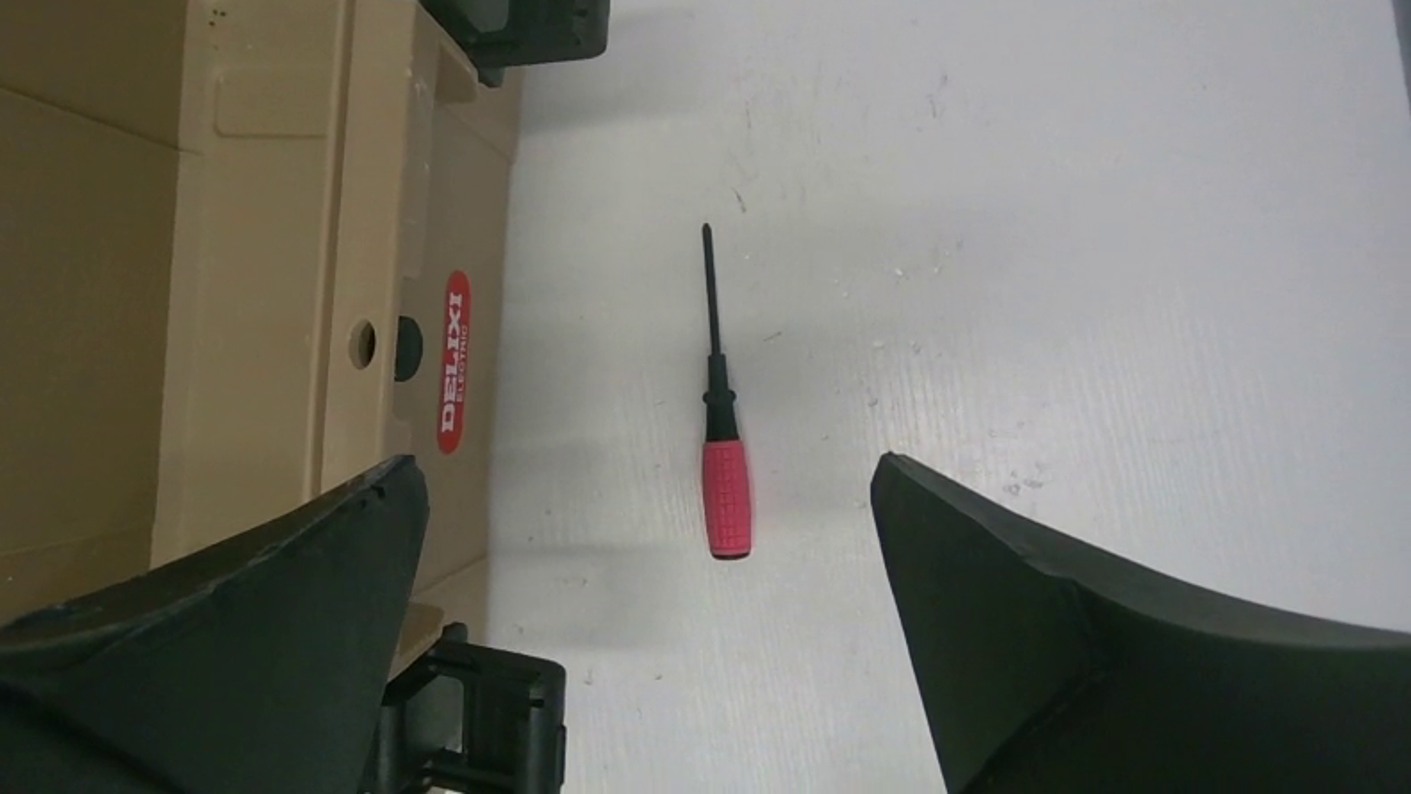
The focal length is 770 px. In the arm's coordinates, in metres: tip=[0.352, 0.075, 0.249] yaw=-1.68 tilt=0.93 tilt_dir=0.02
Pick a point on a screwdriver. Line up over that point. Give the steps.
Screwdriver: at (726, 480)
Spot straight below the gripper: (734, 428)
Error right in the image ≈ -0.003 m
Error up in the image ≈ -0.025 m
Image right, in the arm's axes = (cos(yaw), sin(yaw)) = (cos(-1.68), sin(-1.68)) = (-0.109, -0.994)
Image up, in the arm's axes = (-sin(yaw), cos(yaw)) = (0.994, -0.109)
Move = error right * image right + error up * image up = -0.003 * (-0.109, -0.994) + (-0.025) * (0.994, -0.109) = (-0.025, 0.006) m
Target = tip + move = (0.352, 0.075) + (-0.025, 0.006) = (0.327, 0.081) m
Distance to move = sqrt((-0.025)^2 + 0.006^2) = 0.026 m
Already lined up (within 0.02 m)? 0.026 >= 0.02, so no
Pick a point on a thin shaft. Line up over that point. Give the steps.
Thin shaft: at (705, 223)
Spot straight below the gripper: (734, 428)
Error right in the image ≈ -0.014 m
Error up in the image ≈ 0.100 m
Image right, in the arm's axes = (cos(yaw), sin(yaw)) = (cos(-1.68), sin(-1.68)) = (-0.109, -0.994)
Image up, in the arm's axes = (-sin(yaw), cos(yaw)) = (0.994, -0.109)
Move = error right * image right + error up * image up = -0.014 * (-0.109, -0.994) + 0.100 * (0.994, -0.109) = (0.101, 0.003) m
Target = tip + move = (0.352, 0.075) + (0.101, 0.003) = (0.453, 0.078) m
Distance to move = sqrt(0.101^2 + 0.003^2) = 0.101 m
Already lined up (within 0.02 m)? 0.101 >= 0.02, so no
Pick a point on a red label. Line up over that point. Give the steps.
Red label: at (459, 295)
Spot straight below the gripper: (734, 428)
Error right in the image ≈ -0.115 m
Error up in the image ≈ 0.059 m
Image right, in the arm's axes = (cos(yaw), sin(yaw)) = (cos(-1.68), sin(-1.68)) = (-0.109, -0.994)
Image up, in the arm's axes = (-sin(yaw), cos(yaw)) = (0.994, -0.109)
Move = error right * image right + error up * image up = -0.115 * (-0.109, -0.994) + 0.059 * (0.994, -0.109) = (0.071, 0.108) m
Target = tip + move = (0.352, 0.075) + (0.071, 0.108) = (0.423, 0.183) m
Distance to move = sqrt(0.071^2 + 0.108^2) = 0.129 m
Already lined up (within 0.02 m)? 0.129 >= 0.02, so no
